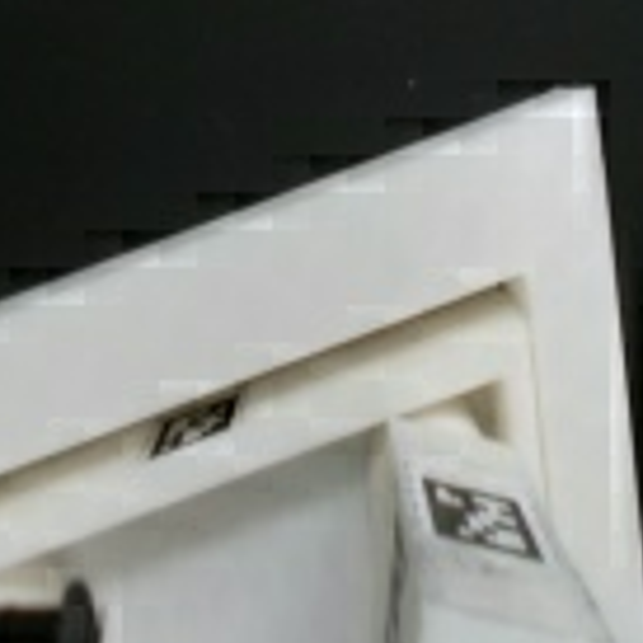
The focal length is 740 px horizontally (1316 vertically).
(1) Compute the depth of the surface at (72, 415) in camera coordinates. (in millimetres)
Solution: 177 mm
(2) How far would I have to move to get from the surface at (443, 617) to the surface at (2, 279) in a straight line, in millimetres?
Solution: 140 mm
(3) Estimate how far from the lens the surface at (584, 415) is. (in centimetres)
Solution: 17.4 cm
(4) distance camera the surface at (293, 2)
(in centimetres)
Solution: 19.4 cm
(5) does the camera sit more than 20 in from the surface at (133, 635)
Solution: No
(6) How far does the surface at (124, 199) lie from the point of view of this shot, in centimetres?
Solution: 19.9 cm
